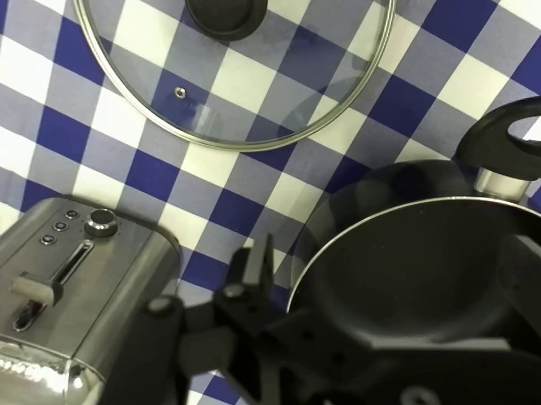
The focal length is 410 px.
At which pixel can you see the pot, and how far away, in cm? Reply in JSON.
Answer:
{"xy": [424, 270], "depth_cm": 42.9}

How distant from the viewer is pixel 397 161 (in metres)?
0.386

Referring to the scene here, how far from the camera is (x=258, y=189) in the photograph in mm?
415

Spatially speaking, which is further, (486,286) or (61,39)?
(486,286)

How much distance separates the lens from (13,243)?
36.2 cm

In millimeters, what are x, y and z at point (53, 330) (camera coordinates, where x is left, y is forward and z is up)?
(149, 300, -89)

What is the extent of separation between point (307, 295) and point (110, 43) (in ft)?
0.991

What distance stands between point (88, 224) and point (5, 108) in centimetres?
13.8

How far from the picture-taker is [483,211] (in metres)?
0.356

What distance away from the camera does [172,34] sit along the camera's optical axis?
35.9 cm

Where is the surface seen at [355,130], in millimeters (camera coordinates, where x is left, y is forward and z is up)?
(-79, 378, 67)

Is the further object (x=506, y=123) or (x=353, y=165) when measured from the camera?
(x=353, y=165)

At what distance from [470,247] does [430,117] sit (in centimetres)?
13.9

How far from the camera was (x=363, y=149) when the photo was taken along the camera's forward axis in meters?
0.385

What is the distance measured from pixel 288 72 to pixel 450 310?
1.004ft

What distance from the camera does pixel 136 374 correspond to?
0.286 ft

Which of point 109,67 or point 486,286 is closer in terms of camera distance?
point 109,67

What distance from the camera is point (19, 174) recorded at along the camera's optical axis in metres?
0.437
